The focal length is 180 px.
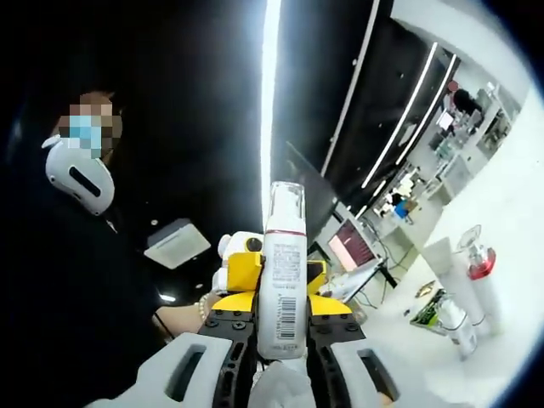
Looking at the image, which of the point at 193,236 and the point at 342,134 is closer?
the point at 193,236

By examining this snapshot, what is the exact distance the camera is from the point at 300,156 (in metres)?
0.740

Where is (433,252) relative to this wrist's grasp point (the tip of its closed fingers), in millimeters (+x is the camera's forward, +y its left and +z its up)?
(35, -180, 4)

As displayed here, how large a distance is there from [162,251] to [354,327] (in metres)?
3.062

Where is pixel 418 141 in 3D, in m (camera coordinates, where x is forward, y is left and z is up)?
(4.874, -5.072, 2.635)

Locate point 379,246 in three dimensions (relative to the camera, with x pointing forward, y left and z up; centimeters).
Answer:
(357.2, -218.6, -78.2)

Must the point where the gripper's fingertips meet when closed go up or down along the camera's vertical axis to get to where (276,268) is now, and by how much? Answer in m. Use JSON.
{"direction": "up", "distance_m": 0.023}

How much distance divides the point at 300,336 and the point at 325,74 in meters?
2.981

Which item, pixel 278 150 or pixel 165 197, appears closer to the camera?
pixel 165 197

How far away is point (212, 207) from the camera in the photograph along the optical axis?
9.452ft

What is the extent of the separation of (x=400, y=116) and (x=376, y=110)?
157.1 centimetres

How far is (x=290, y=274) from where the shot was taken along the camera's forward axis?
3.96 inches

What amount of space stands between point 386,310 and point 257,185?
2.920 meters

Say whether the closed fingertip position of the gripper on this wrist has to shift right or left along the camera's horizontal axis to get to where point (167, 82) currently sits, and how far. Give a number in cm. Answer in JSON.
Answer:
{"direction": "left", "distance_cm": 117.5}

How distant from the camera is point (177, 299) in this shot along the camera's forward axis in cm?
447.5

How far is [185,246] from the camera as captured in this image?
2668 millimetres

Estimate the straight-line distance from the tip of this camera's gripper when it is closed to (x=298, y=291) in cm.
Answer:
3.2

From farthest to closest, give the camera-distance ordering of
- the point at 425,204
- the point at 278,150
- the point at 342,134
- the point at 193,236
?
1. the point at 342,134
2. the point at 278,150
3. the point at 193,236
4. the point at 425,204

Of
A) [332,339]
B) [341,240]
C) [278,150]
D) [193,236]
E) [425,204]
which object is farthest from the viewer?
[278,150]

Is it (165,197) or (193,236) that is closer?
(165,197)

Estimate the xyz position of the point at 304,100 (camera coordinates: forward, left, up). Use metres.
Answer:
(2.326, -0.338, 1.687)

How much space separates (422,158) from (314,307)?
22.815 feet

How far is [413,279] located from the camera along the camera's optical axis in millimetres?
509

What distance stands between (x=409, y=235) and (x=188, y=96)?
3.840 m

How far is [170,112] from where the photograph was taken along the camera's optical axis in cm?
143.9

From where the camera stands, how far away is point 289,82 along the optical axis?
1.955 meters

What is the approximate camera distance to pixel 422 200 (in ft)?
7.493
